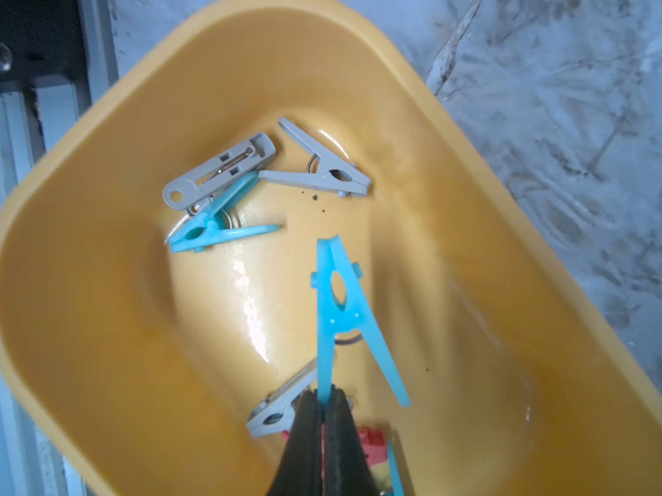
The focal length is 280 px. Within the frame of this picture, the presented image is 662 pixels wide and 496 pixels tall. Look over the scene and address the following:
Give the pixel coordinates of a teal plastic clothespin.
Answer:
(339,308)

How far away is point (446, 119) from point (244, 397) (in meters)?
0.160

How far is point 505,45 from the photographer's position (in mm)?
150

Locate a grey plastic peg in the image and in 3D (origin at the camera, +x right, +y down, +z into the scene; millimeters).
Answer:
(277, 412), at (-28, 80, 145)

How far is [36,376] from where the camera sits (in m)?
0.095

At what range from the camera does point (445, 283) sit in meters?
0.153

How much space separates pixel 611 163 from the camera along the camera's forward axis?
153 millimetres

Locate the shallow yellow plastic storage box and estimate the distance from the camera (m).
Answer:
(105, 343), 0.120 m

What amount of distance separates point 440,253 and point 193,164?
13.2 cm

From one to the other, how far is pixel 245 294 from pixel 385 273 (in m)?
0.077

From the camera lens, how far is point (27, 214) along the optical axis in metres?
0.089

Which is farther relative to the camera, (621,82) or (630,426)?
(621,82)

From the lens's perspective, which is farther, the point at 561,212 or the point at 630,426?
the point at 561,212

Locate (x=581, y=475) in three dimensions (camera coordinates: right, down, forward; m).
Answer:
(0.115, 0.097, 0.131)

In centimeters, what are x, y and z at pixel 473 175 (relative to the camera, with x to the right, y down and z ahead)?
(4.4, -2.1, 8.8)

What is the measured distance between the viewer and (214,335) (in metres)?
0.155

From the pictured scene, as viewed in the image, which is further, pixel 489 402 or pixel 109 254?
pixel 489 402

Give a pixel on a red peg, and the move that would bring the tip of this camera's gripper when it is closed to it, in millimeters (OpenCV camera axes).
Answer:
(373, 442), offset (24, 46, 54)

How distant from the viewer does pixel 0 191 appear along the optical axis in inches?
5.88

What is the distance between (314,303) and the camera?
15.4 centimetres

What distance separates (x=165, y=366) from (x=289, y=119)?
135mm
